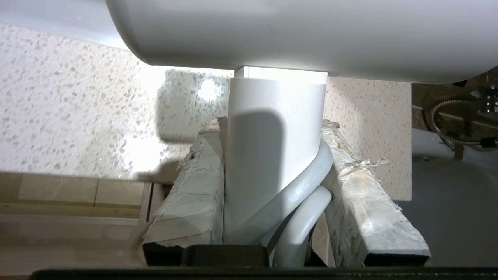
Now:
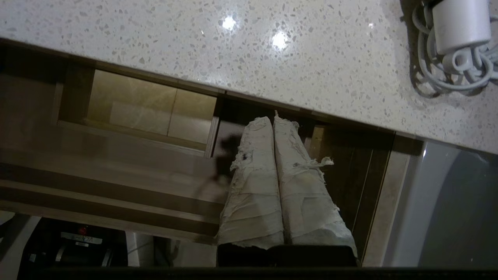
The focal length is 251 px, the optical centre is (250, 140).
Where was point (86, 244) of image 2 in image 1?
out of view
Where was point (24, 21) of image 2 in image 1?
out of view
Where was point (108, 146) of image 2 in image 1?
[16, 229]
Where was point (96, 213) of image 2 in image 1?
out of view
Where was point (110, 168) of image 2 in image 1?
[18, 256]
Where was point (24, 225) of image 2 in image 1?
out of view
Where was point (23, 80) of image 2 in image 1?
out of view
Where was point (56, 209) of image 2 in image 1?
out of view
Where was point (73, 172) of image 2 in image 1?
out of view
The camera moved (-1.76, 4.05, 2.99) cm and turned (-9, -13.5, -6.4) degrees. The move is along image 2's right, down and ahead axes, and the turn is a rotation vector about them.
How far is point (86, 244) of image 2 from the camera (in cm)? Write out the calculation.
Same point in image 1: out of view, so can't triangulate
Estimated depth: about 81.1 cm
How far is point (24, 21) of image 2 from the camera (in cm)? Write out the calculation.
Same point in image 1: out of view, so can't triangulate
Estimated depth: about 20.7 cm
